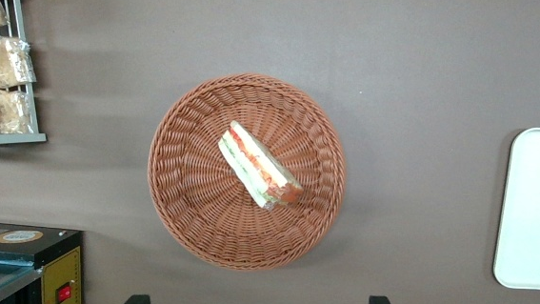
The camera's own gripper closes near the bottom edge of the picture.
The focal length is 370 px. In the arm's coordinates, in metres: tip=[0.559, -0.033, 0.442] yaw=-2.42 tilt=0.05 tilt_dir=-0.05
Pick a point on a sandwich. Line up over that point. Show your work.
Sandwich: at (260, 166)
Spot straight below the gripper: (287, 191)
Error right in the image ≈ -0.037 m
Error up in the image ≈ 0.031 m
Image right, in the arm's axes = (cos(yaw), sin(yaw)) = (cos(-2.42), sin(-2.42)) = (-0.751, -0.661)
Image up, in the arm's axes = (-sin(yaw), cos(yaw)) = (0.661, -0.751)
Move = error right × image right + error up × image up = -0.037 × (-0.751, -0.661) + 0.031 × (0.661, -0.751) = (0.048, 0.001) m
Goal = tip + move = (0.559, -0.033) + (0.048, 0.001) = (0.607, -0.032) m
Distance to move = √(0.048² + 0.001²) = 0.048 m
Lined up to begin with (within 0.02 m)? 0.048 ≥ 0.02, so no
